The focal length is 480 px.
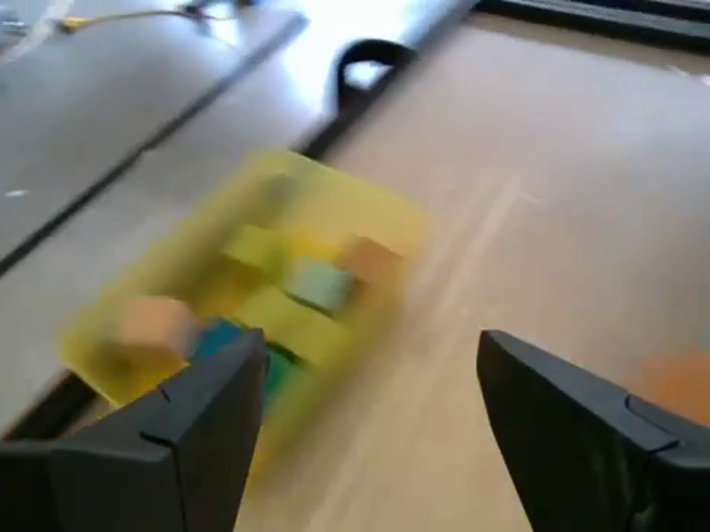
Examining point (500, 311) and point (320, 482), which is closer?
point (320, 482)

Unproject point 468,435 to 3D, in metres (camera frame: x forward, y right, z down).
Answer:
(0.268, 0.062, 0.093)

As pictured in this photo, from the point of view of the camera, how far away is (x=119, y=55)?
81.40 inches

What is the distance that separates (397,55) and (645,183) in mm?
242

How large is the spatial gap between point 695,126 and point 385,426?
0.361 meters

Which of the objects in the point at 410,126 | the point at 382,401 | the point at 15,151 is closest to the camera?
the point at 382,401

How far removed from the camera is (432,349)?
300 millimetres

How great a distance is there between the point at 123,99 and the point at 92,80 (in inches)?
9.54

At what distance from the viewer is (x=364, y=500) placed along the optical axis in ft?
0.816

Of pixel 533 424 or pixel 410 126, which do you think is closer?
pixel 533 424

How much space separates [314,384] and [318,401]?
0.030 m

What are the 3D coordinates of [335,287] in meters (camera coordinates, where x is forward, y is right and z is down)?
(0.290, -0.013, 0.013)

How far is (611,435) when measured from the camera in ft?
0.212

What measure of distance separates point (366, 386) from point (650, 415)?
22.7cm

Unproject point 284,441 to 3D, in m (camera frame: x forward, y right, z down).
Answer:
(0.253, -0.038, 0.094)

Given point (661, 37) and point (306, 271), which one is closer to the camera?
point (306, 271)

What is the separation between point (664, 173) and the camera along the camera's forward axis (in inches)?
15.06

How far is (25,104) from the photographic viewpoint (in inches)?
74.22

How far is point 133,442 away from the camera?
5.8 centimetres

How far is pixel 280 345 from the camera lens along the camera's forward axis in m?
0.269

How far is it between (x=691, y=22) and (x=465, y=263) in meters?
0.381

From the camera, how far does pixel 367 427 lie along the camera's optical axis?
0.271 metres

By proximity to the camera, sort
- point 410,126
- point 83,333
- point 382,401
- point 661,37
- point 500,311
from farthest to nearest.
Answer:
point 661,37
point 410,126
point 500,311
point 382,401
point 83,333
